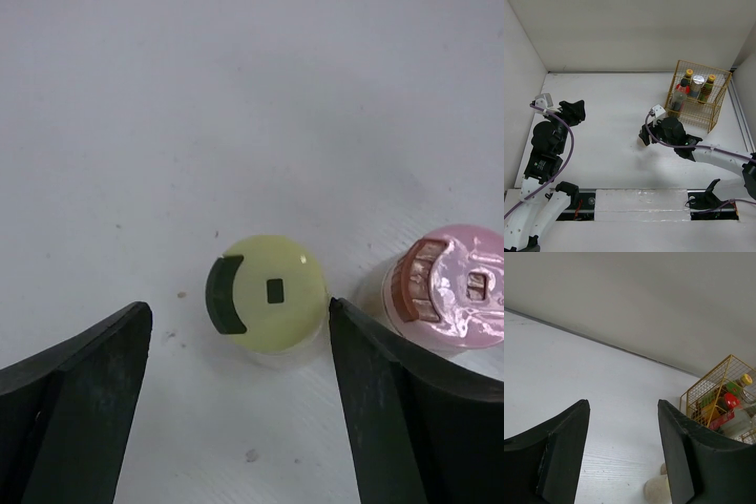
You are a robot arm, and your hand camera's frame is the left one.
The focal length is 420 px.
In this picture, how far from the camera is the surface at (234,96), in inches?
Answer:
Close to 12.2 in.
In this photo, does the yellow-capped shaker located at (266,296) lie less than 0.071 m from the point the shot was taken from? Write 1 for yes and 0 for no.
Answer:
0
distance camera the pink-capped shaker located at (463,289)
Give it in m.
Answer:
0.149 m.
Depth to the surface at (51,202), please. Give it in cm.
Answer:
31.1 cm or so.
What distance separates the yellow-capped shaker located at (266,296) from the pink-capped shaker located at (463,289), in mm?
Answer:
They're about 72 mm apart.
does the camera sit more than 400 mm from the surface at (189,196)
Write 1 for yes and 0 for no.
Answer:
0
